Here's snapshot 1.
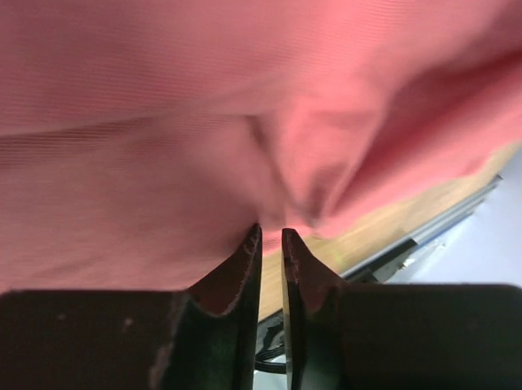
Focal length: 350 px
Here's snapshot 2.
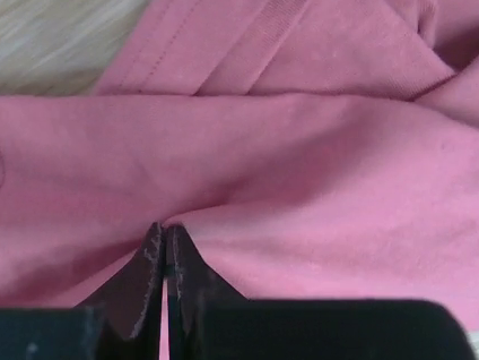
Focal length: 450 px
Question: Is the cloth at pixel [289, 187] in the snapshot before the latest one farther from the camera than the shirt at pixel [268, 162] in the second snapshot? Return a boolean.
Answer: false

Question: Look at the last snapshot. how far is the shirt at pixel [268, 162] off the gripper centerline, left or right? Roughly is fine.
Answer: right: 3 cm

